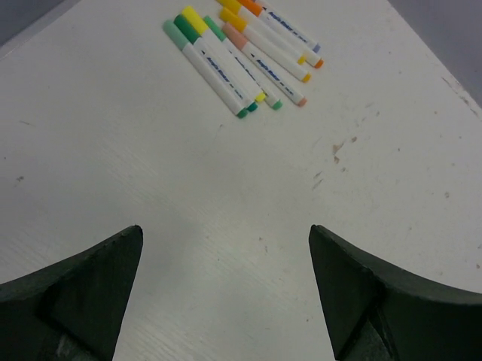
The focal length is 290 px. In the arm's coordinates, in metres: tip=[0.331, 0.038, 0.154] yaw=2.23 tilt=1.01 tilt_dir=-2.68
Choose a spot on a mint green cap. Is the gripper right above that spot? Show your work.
Mint green cap: pixel (169, 28)
Where the gripper would land: (190, 227)
Gap right in the picture: about -0.029 m
Gap up in the picture: about 0.201 m
Picture right, in the arm's axes = (cos(yaw), sin(yaw)) = (cos(2.23), sin(2.23)) = (-0.612, 0.790)
Picture up, in the arm's axes = (-sin(yaw), cos(yaw)) = (-0.790, -0.612)
Move = gap right * picture right + gap up * picture up = -0.029 * (-0.612, 0.790) + 0.201 * (-0.790, -0.612) = (-0.141, -0.146) m
Target = tip + move = (0.331, 0.038) + (-0.141, -0.146) = (0.190, -0.108) m
Distance to move = sqrt((-0.141)^2 + (-0.146)^2) = 0.203 m
Lined up (within 0.02 m)? 0.203 >= 0.02, so no
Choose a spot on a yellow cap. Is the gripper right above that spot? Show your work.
Yellow cap: pixel (190, 13)
Where the gripper would land: (190, 227)
Gap right in the picture: about -0.010 m
Gap up in the picture: about 0.219 m
Picture right, in the arm's axes = (cos(yaw), sin(yaw)) = (cos(2.23), sin(2.23)) = (-0.612, 0.790)
Picture up, in the arm's axes = (-sin(yaw), cos(yaw)) = (-0.790, -0.612)
Move = gap right * picture right + gap up * picture up = -0.010 * (-0.612, 0.790) + 0.219 * (-0.790, -0.612) = (-0.167, -0.142) m
Target = tip + move = (0.331, 0.038) + (-0.167, -0.142) = (0.164, -0.104) m
Distance to move = sqrt((-0.167)^2 + (-0.142)^2) = 0.219 m
Lined up (within 0.02 m)? 0.219 >= 0.02, so no
